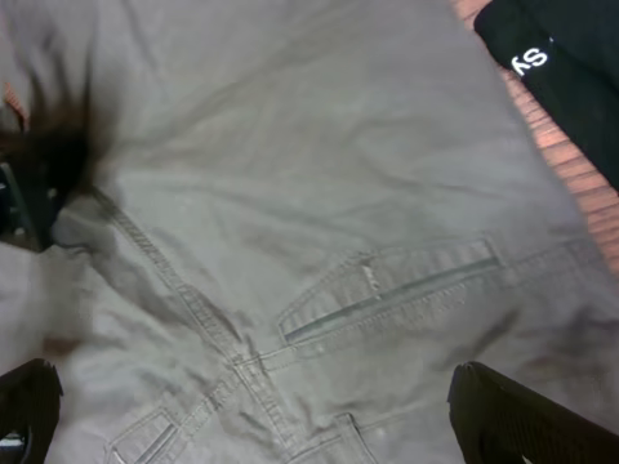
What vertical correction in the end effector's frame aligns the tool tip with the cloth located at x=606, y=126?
up: 3.5 cm
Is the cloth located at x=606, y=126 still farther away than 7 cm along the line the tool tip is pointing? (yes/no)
yes
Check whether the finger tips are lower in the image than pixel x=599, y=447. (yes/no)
no
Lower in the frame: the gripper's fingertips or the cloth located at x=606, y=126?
the gripper's fingertips
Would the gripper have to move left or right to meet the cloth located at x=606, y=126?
right
